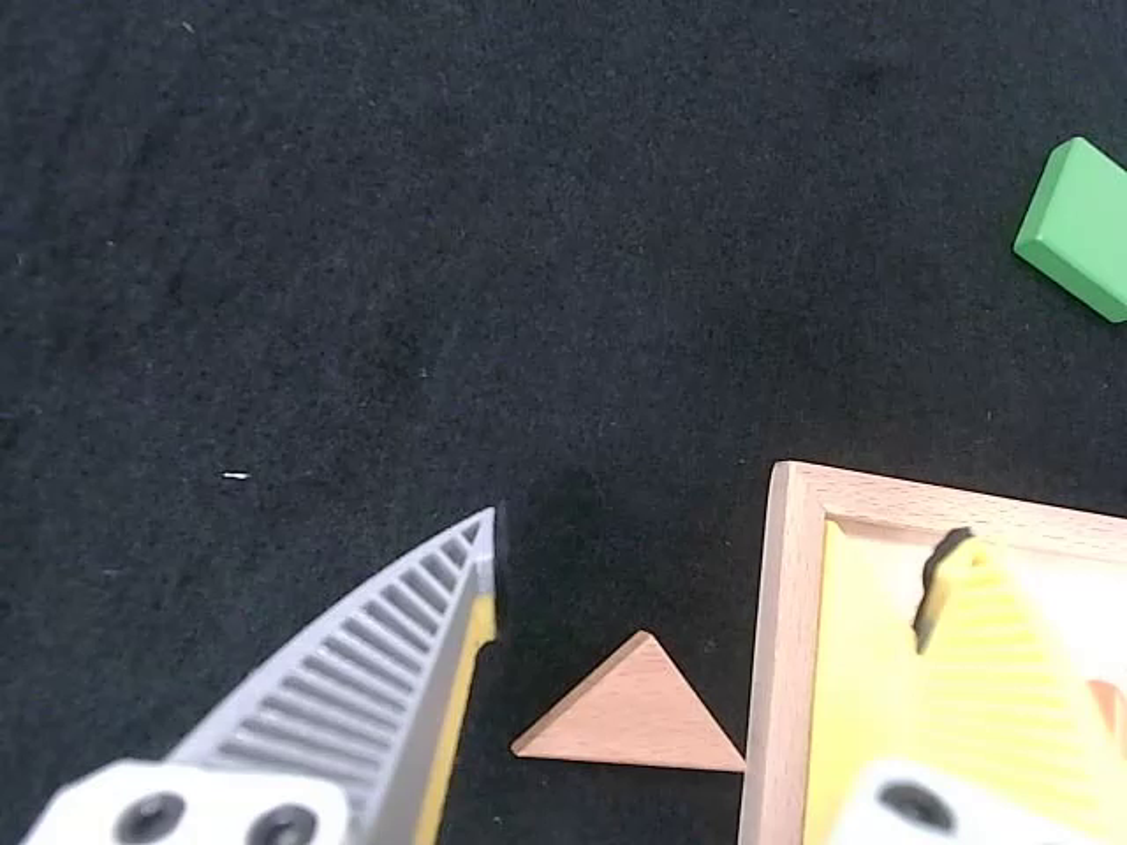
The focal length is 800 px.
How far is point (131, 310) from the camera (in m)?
0.153
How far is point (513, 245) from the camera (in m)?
0.173
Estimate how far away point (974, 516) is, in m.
0.167
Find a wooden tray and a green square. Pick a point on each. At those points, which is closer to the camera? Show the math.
Wooden tray: at (786, 668), depth ≈ 15.2 cm
Green square: at (1078, 226), depth ≈ 19.9 cm
Depths: 15.2 < 19.9
Closer to the camera: wooden tray
